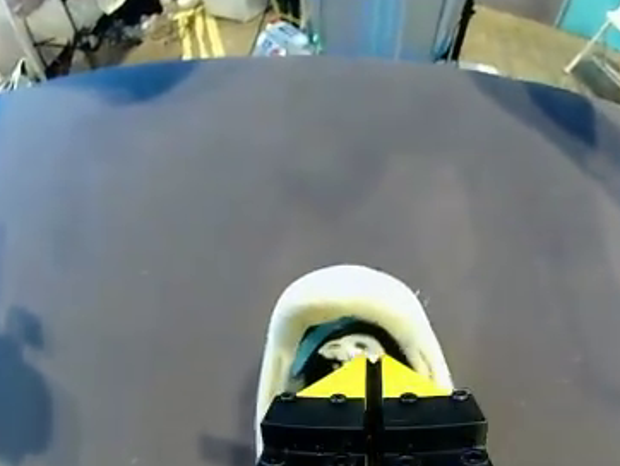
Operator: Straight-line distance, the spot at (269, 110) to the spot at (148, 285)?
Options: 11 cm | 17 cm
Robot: 17 cm
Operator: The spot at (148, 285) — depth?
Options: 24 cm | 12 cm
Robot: 24 cm
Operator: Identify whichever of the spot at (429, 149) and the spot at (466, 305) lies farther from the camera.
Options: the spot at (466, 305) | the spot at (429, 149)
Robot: the spot at (429, 149)
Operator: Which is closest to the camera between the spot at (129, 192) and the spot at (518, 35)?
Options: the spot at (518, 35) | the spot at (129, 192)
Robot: the spot at (129, 192)
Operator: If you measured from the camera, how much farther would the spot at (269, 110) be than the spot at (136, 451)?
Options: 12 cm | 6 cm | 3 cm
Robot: 12 cm
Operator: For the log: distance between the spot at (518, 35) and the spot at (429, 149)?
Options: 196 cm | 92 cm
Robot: 196 cm
